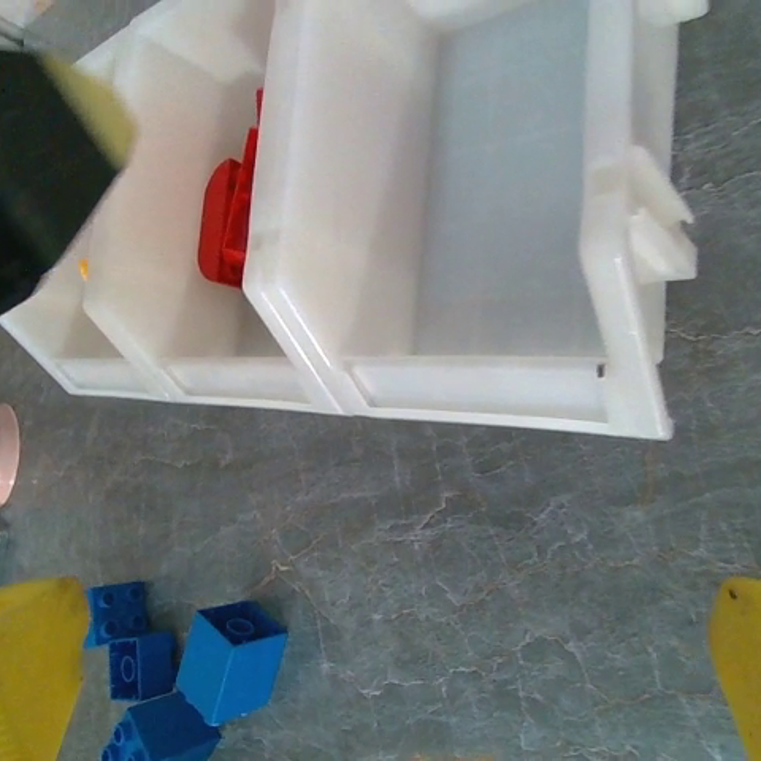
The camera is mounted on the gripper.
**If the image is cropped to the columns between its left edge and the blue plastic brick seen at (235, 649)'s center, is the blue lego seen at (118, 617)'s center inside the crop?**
yes

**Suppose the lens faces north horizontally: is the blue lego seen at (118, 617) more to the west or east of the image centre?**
west

